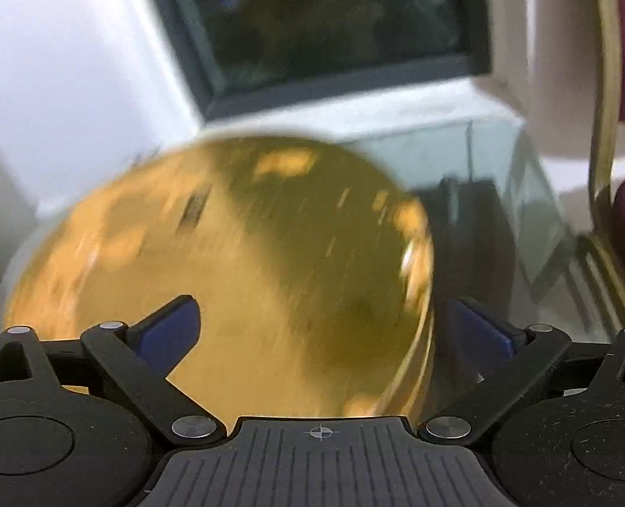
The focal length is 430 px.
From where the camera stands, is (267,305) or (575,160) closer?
(267,305)

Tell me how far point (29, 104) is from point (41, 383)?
66.2 centimetres

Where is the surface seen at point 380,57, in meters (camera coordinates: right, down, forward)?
(0.102, -0.292, 0.598)

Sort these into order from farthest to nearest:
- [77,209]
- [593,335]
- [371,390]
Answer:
[77,209] > [593,335] > [371,390]

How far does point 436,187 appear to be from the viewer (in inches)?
19.24

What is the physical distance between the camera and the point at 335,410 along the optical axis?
0.218 meters

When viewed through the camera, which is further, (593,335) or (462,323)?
(593,335)

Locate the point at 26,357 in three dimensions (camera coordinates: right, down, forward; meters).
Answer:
(-0.058, 0.023, 0.073)

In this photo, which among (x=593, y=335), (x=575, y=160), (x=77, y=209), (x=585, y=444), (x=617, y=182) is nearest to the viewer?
(x=585, y=444)

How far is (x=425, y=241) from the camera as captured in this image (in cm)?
28.1

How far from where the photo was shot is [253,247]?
1.008 feet

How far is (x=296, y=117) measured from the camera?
2.070ft

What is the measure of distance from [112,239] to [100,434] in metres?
0.323

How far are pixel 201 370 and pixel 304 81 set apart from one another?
51.1cm

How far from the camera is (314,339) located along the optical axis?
0.249 m

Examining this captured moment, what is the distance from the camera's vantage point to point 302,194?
13.18 inches

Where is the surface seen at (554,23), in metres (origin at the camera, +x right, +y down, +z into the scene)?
(0.287, -0.264, 0.402)

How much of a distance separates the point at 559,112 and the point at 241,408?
0.517 m

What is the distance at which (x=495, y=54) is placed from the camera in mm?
548

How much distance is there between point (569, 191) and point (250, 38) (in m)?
0.538

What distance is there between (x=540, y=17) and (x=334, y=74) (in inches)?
12.67

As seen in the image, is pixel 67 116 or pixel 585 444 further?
pixel 67 116

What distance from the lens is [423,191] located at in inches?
19.16
